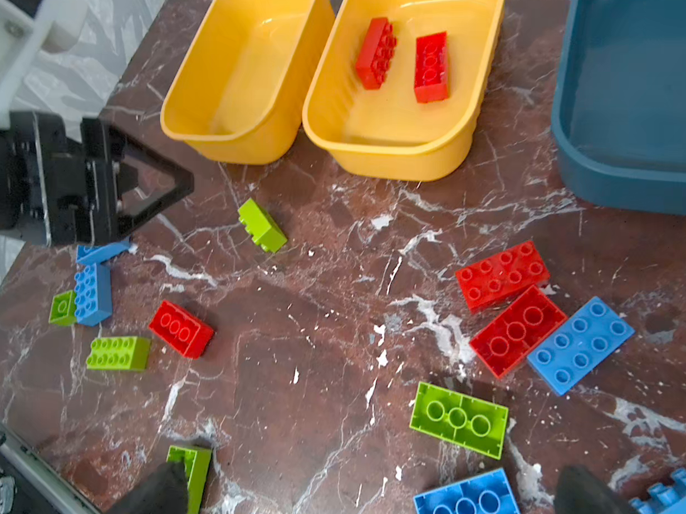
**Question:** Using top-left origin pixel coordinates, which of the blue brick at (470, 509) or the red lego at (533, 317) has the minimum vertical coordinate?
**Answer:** the red lego

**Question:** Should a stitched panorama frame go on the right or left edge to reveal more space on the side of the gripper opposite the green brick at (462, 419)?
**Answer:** left

